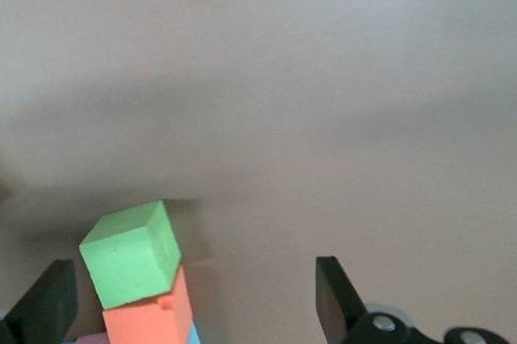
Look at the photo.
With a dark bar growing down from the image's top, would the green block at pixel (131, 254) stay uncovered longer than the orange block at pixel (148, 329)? No.
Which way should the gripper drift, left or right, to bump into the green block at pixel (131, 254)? Left.
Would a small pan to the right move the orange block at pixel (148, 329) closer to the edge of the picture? Yes.
